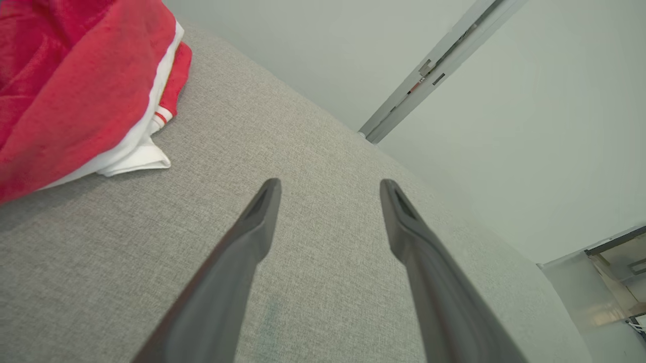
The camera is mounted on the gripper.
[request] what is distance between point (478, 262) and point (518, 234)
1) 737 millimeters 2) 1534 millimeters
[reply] 1) 737 millimeters
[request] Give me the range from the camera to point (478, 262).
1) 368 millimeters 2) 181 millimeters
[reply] 1) 368 millimeters
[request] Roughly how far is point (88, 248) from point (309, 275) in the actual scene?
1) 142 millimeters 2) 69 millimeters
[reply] 1) 142 millimeters
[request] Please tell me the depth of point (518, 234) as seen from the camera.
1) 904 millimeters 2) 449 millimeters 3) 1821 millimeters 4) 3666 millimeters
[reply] 1) 904 millimeters
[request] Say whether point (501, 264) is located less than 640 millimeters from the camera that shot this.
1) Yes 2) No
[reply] 1) Yes
